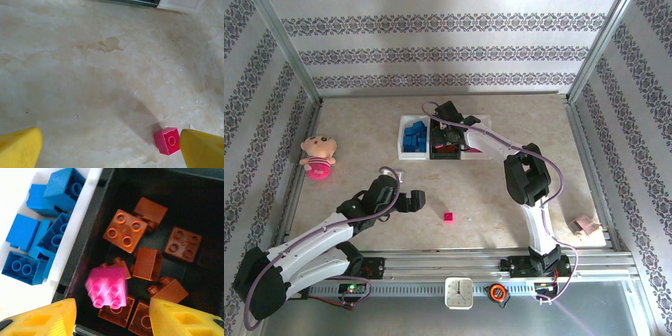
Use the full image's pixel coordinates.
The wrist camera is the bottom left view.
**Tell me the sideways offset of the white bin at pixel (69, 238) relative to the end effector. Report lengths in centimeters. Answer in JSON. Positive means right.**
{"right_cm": -3.4}

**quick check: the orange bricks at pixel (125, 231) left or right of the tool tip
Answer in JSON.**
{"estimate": "right"}

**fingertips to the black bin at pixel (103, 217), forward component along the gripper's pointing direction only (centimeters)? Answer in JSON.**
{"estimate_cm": 5.5}

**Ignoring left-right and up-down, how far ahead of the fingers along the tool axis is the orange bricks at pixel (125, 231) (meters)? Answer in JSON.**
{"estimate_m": 0.056}

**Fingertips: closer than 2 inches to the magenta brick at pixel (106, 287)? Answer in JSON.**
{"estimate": true}

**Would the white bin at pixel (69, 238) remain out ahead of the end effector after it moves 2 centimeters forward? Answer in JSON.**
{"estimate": true}

